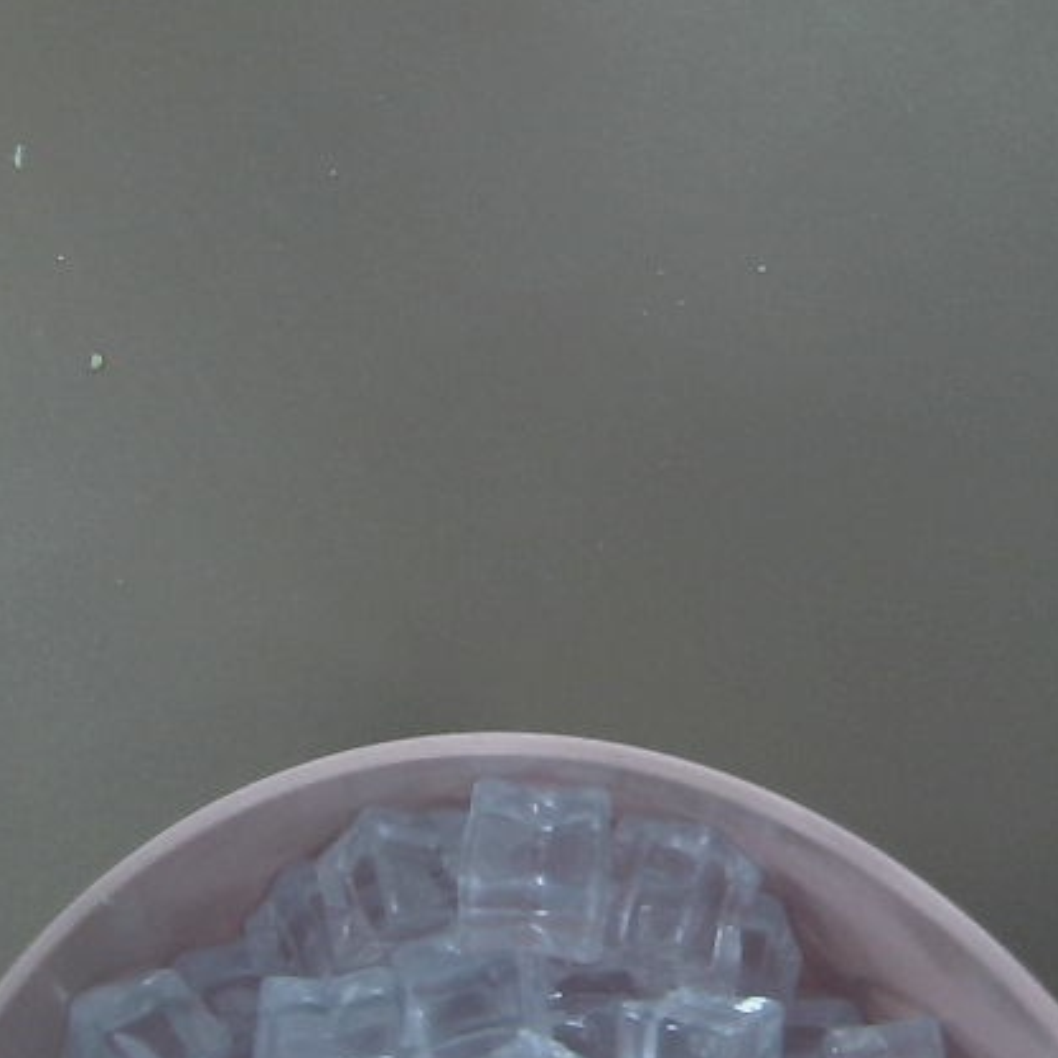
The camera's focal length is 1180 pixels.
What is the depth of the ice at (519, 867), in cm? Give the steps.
Actual size ≈ 2.4 cm
Edge pixels: (463, 862), (610, 877)
Apparent size = √((610 - 463)² + (877 - 862)²) = 148 px
Distance from the camera = focal length × actual size / apparent size = 1180 × 2.4 / 148 = 19.1 cm
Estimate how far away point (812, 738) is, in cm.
26.3
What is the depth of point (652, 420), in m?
0.286
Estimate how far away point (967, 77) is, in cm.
29.0
